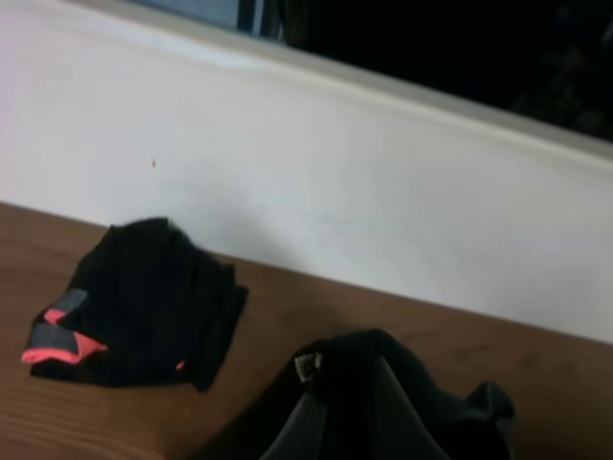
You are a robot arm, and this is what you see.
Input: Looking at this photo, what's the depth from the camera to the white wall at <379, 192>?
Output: It's about 63.0cm away.
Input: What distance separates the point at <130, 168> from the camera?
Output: That's 67.1cm.
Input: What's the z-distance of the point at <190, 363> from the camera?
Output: 58.4cm or so.
